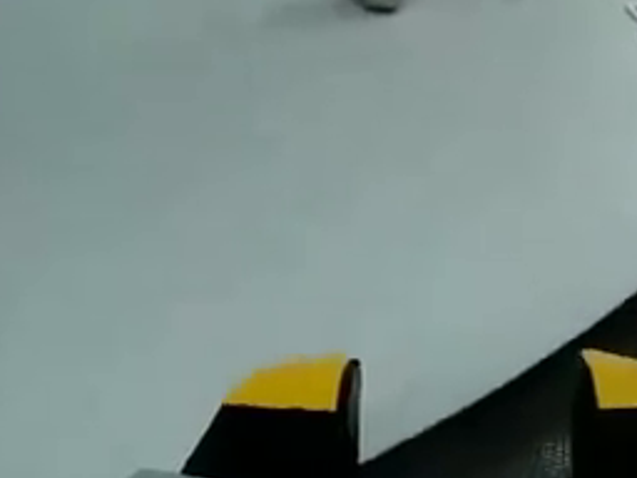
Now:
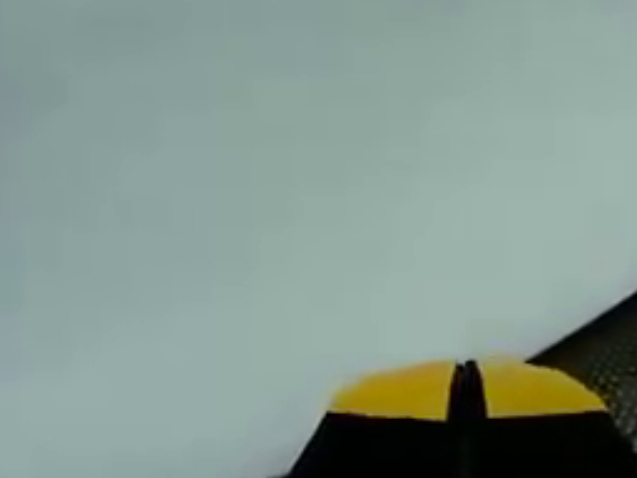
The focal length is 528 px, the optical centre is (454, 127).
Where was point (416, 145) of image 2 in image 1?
[292, 282]
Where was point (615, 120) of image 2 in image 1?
[456, 274]
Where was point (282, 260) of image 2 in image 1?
[176, 364]
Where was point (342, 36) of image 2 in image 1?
[235, 180]
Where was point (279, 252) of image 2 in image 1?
[174, 357]
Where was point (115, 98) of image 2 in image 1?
[30, 195]
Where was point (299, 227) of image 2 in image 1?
[192, 338]
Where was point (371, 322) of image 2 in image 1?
hidden
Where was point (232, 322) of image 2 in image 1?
[130, 411]
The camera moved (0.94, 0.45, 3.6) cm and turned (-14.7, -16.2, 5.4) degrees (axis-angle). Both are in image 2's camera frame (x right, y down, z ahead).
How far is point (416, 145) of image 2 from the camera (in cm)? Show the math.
Match in image 1: (292, 282)
Lens distortion: too large to triangulate
Depth by eye ≈ 15.4 cm
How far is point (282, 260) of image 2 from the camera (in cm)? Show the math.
Match in image 1: (176, 364)
Lens distortion: too large to triangulate
Depth by eye ≈ 14.2 cm
